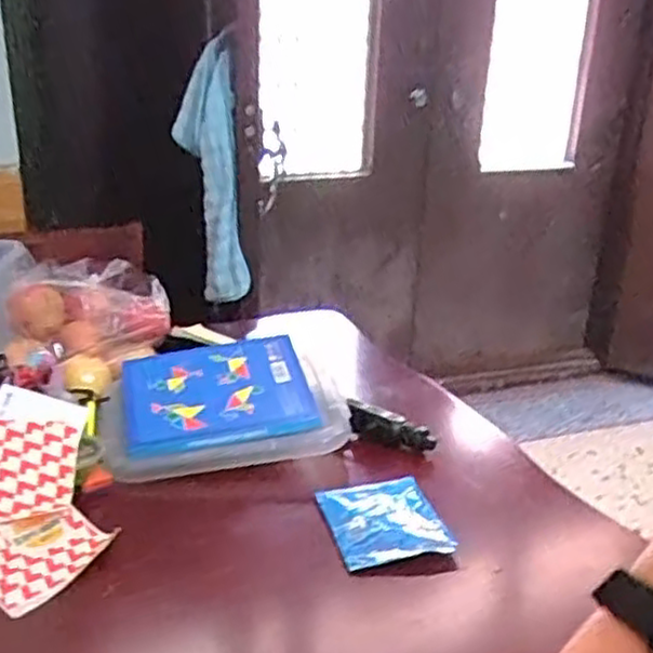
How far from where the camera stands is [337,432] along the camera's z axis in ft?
3.07

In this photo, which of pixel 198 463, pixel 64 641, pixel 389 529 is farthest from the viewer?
pixel 198 463

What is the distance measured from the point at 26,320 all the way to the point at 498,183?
2.14 m

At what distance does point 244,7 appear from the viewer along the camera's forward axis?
1.46m

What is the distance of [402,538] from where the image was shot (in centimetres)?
76.4

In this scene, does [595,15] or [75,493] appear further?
[595,15]

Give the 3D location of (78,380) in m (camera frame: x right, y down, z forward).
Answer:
(-0.318, 0.068, 0.993)

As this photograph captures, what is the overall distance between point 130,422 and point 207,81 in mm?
770

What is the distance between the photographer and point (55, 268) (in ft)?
3.48

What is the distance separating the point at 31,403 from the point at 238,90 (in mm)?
836

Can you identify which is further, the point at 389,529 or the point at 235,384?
the point at 235,384

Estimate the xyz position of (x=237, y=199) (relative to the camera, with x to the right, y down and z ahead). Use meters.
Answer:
(-0.173, -0.241, 1.544)

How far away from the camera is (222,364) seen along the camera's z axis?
3.259 feet

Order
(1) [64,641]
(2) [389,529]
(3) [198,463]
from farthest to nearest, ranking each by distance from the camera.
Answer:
(3) [198,463] > (2) [389,529] > (1) [64,641]

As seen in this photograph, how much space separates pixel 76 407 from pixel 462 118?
6.665 ft

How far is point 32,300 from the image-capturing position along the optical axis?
1.01m

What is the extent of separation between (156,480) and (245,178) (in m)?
0.84

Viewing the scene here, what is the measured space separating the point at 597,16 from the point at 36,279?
2.25m

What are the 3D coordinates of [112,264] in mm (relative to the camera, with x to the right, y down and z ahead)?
(-295, -85, 1089)

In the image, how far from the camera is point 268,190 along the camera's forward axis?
5.356 ft

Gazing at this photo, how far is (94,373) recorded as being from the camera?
3.290ft

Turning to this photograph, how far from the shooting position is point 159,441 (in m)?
0.90

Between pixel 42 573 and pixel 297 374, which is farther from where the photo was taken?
pixel 297 374
